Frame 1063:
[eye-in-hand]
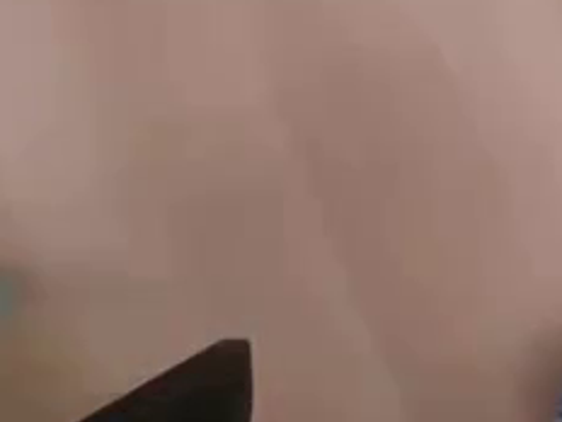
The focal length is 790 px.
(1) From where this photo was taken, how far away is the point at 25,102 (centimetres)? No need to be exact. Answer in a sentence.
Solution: The range from the camera to the point at 25,102 is 26 cm.
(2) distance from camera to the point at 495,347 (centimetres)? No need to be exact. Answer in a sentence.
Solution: Along the camera's viewing axis, the point at 495,347 is 26 cm out.
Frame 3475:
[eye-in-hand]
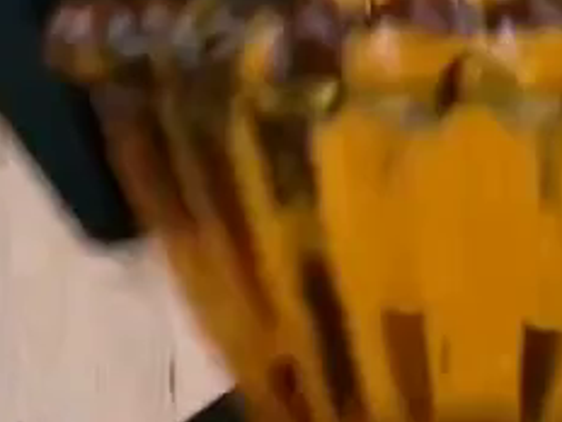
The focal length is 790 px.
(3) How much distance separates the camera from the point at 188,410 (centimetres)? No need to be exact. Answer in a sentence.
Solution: The point at 188,410 appears at a camera distance of 46 cm.
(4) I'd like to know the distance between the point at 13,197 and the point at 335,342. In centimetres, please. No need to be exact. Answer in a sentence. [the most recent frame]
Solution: The point at 13,197 and the point at 335,342 are 52 cm apart.
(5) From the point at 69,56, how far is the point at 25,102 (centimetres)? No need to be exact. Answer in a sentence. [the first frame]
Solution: The 3D distance between the point at 69,56 and the point at 25,102 comes to 2 cm.
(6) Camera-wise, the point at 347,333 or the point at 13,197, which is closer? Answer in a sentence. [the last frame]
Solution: Of the point at 347,333 and the point at 13,197, nearest the camera position is the point at 347,333.
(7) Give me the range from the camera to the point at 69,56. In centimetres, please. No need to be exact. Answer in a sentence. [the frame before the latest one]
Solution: The range from the camera to the point at 69,56 is 26 cm.
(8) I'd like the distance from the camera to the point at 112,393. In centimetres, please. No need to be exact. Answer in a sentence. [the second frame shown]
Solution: The camera sees the point at 112,393 at a depth of 47 cm.
